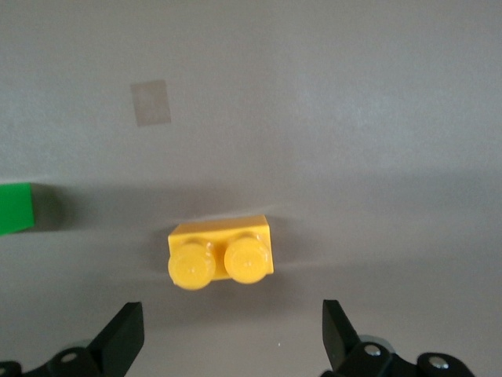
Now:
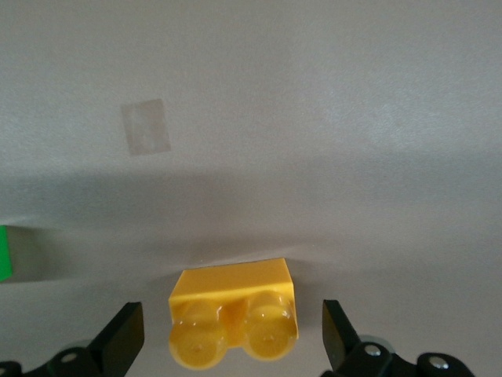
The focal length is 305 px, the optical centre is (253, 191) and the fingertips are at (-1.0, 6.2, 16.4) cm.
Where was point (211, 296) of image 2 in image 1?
[202, 235]
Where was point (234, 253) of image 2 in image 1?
[222, 209]
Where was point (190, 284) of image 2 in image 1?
[185, 229]
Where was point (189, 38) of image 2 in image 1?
[188, 31]
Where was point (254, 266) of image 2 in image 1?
[239, 220]
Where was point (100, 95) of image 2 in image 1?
[113, 75]
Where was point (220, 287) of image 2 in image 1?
[209, 229]
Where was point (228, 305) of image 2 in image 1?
[216, 242]
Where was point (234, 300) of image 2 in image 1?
[221, 239]
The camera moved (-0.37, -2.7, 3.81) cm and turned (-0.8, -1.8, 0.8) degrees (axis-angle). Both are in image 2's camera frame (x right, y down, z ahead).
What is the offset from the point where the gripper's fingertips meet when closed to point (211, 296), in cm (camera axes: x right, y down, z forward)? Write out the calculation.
In image 1: (202, 235)
Lens distortion: small
With the camera's turn undone = (202, 235) rotated by (0.8, 1.8, -0.8) degrees = (212, 231)
Shift in y = 231 - 296 = -65 px
Pixels from centre = 231 - 191 = 40 px
Depth = (focal length * move down - pixels from centre * move ahead) / shift = (305 * (-2.7) - 40 * 3.81) / (-65) = (-823.5 - 152.4) / (-65) = -975.9 / (-65) = 15.0 cm
Right of the camera = (x - centre x) * depth / focal length = (211 - 253) * 15.0 / 305 = -2.1 cm
Down from the camera = (y - centre y) * depth / focal length = (296 - 191) * 15.0 / 305 = 5.2 cm
From the fingertips = (right, down, depth) - fingertips = (-2.1, 5.2, 15.0) - (-1.0, 6.2, 16.4) = (-1.1, -1.0, -1.4) cm
Between the fingers? maybe
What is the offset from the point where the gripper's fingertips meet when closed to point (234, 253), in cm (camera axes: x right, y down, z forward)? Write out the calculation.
In image 1: (222, 209)
Lens distortion: small
With the camera's turn undone = (222, 209) rotated by (0.8, 1.8, -0.8) degrees = (232, 205)
Shift in y = 205 - 253 = -48 px
Pixels from centre = 205 - 191 = 14 px
Depth = (focal length * move down - pixels from centre * move ahead) / shift = (305 * (-2.7) - 14 * 3.81) / (-48) = (-823.5 - 53.34) / (-48) = -876.84 / (-48) = 18.3 cm
Right of the camera = (x - centre x) * depth / focal length = (234 - 253) * 18.3 / 305 = -1.1 cm
Down from the camera = (y - centre y) * depth / focal length = (253 - 191) * 18.3 / 305 = 3.7 cm
From the fingertips = (right, down, depth) - fingertips = (-1.1, 3.7, 18.3) - (-1.0, 6.2, 16.4) = (-0.1, -2.5, 1.9) cm
Between the fingers? no
